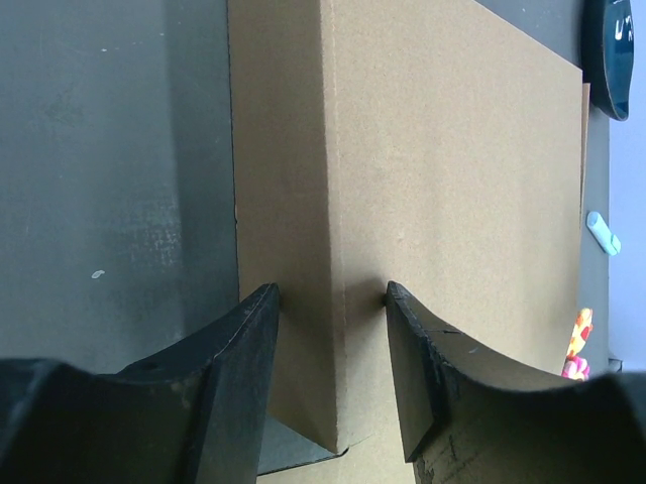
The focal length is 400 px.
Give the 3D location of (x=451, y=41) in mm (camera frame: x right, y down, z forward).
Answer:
(54, -88, 171)

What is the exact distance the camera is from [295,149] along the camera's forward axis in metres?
0.136

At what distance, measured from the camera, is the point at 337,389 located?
5.23 inches

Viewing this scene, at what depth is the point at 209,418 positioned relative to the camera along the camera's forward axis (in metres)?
0.069

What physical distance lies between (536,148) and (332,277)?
178 millimetres

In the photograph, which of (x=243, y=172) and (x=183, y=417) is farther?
(x=243, y=172)

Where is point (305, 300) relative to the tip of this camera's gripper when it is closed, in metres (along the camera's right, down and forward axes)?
(-0.009, 0.001, -0.011)

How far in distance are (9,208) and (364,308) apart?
11.8cm

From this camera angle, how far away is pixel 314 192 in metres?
0.131

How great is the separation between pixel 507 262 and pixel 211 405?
192 millimetres

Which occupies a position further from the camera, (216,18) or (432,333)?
(216,18)

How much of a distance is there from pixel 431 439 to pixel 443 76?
0.145m

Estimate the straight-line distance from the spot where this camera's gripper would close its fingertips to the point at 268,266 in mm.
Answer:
26

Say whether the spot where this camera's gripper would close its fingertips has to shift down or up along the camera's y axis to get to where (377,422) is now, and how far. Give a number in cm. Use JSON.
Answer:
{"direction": "down", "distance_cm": 5.0}

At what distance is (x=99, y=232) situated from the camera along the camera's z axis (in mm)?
137

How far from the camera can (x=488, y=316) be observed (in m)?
0.207

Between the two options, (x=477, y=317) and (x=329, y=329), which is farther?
(x=477, y=317)

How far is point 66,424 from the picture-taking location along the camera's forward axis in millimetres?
38

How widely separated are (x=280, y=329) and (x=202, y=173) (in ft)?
0.232

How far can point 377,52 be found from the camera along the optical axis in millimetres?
140

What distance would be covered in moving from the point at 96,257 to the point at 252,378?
75 millimetres

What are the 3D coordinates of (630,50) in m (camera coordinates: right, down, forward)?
(0.415, -0.264, 0.536)

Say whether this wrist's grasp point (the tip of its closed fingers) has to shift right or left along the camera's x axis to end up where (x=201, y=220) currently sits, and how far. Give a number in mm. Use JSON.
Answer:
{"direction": "left", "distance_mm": 53}

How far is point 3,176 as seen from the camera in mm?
119

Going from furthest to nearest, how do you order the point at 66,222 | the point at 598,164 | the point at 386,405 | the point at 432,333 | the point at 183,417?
1. the point at 598,164
2. the point at 386,405
3. the point at 66,222
4. the point at 432,333
5. the point at 183,417

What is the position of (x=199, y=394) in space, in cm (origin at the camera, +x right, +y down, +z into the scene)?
(-2.1, 2.5, 6.5)

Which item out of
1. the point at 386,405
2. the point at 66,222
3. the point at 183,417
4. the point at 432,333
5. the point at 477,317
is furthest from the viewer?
the point at 477,317
